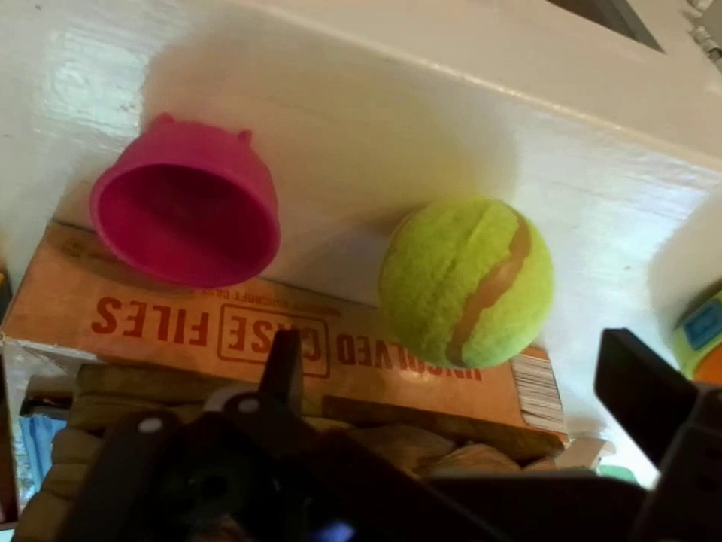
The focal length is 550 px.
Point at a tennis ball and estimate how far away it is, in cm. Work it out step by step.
Position in the image: (468, 268)
Opposite edges: (379, 283), (552, 283)
Span in the image = 552 − 379 = 173 px
Physical span ≈ 5.9 cm
Depth = focal length × physical span / span in the image = 550 × 5.9 / 173 = 18.8 cm
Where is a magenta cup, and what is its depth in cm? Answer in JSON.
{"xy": [183, 196], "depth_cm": 20.6}
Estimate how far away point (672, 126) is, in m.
0.20
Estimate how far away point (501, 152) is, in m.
0.20
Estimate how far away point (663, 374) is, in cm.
12.9
